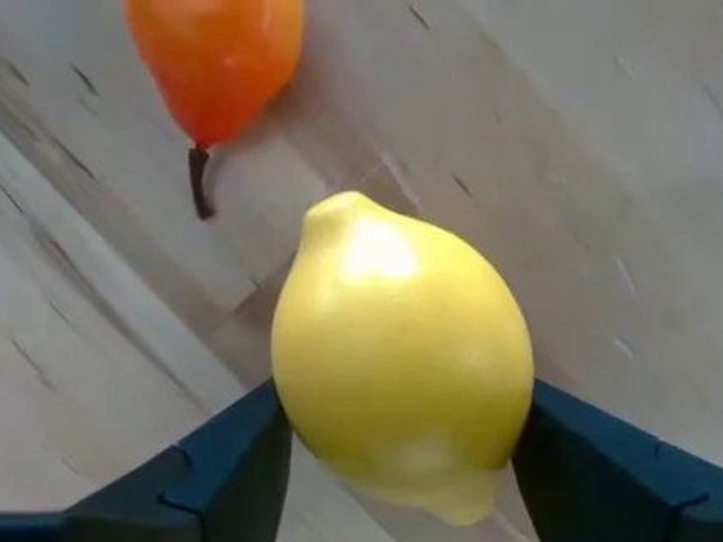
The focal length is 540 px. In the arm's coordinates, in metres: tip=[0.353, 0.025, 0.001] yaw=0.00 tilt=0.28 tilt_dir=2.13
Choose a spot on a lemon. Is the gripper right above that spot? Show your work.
Lemon: pixel (404, 353)
Where the gripper would land: (408, 393)
Gap right in the picture ~ 0.001 m
Gap up in the picture ~ 0.014 m
Picture right, in the arm's axes = (cos(yaw), sin(yaw)) = (cos(0.00), sin(0.00)) = (1.000, 0.000)
Picture up, in the arm's axes = (-sin(yaw), cos(yaw)) = (0.000, 1.000)
Move = gap right * picture right + gap up * picture up = 0.001 * (1.000, 0.000) + 0.014 * (0.000, 1.000) = (0.001, 0.014) m
New position = tip + move = (0.353, 0.025) + (0.001, 0.014) = (0.354, 0.039) m
Distance to move = sqrt(0.001**2 + 0.014**2) = 0.014 m
Lined up (within 0.02 m)? 0.014 < 0.02, so yes
